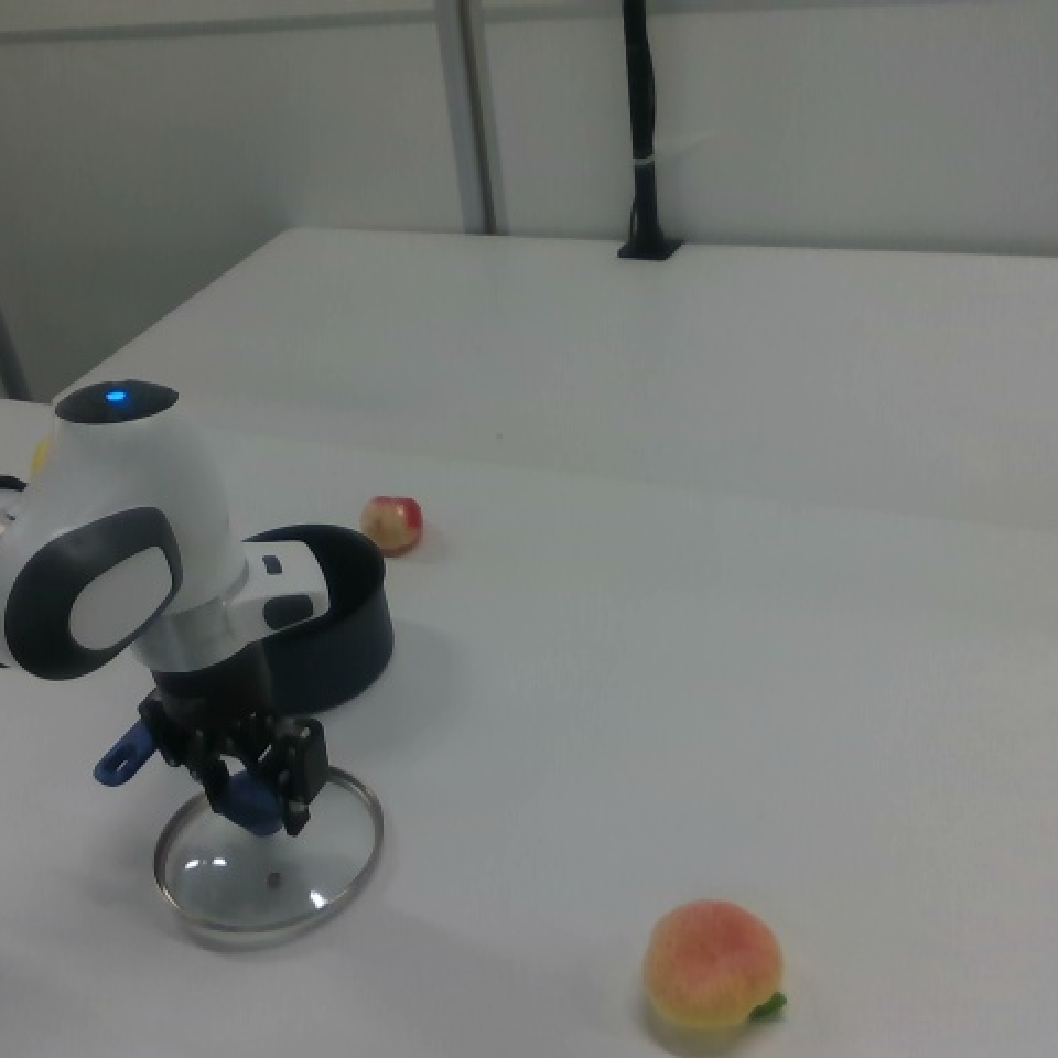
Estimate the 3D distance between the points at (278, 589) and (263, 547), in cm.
4.8
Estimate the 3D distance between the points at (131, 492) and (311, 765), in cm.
24.9
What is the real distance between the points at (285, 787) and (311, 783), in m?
0.019
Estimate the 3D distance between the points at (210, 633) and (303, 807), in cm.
17.9
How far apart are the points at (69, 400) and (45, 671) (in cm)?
15.6
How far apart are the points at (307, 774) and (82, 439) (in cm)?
28.5
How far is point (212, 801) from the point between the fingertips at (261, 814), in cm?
3.6
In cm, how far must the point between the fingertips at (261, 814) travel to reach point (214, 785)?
4.0
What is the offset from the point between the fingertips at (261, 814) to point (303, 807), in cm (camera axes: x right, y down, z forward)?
3.4, -1.2, -3.6
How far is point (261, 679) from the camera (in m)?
0.880
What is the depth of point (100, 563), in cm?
72.1
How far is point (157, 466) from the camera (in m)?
0.754
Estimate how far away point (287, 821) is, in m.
0.940
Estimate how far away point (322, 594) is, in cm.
84.9
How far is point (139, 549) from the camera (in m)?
0.737
